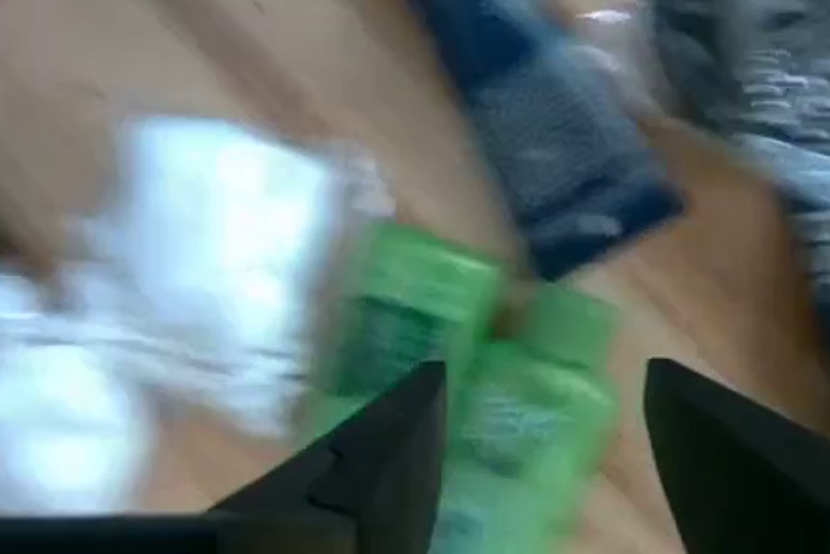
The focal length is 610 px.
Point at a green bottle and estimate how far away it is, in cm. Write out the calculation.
Location: (425, 288)
Edge pixels: (339, 326), (471, 366)
Apparent size = sqrt((471 - 339)^2 + (366 - 326)^2) = 138 px
Physical size: about 3.7 cm
Distance from the camera = focal length * physical size / apparent size = 610 * 3.7 / 138 = 16.4 cm
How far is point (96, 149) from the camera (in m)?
0.201
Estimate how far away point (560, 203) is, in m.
0.164
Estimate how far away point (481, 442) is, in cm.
15.6
